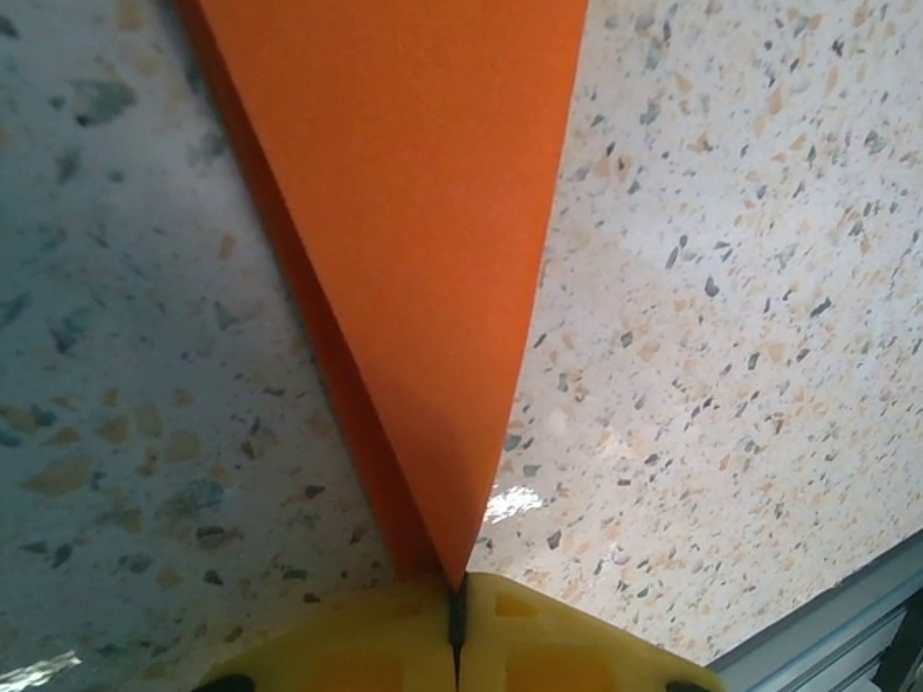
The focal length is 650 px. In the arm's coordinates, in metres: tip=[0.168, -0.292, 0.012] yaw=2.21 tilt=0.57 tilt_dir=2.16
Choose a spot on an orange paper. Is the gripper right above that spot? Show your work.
Orange paper: at (392, 104)
Spot straight below the gripper: (446, 594)
Offset right in the image: about -0.006 m
Offset up in the image: about 0.068 m
Image right, in the arm's axes = (cos(yaw), sin(yaw)) = (cos(2.21), sin(2.21)) = (-0.597, 0.803)
Image up, in the arm's axes = (-sin(yaw), cos(yaw)) = (-0.803, -0.597)
Move = offset right * image right + offset up * image up = -0.006 * (-0.597, 0.803) + 0.068 * (-0.803, -0.597) = (-0.051, -0.045) m
Goal = tip + move = (0.168, -0.292) + (-0.051, -0.045) = (0.117, -0.337) m
Length of the move = sqrt((-0.051)^2 + (-0.045)^2) = 0.068 m
Lined up (within 0.02 m)? 0.068 >= 0.02, so no
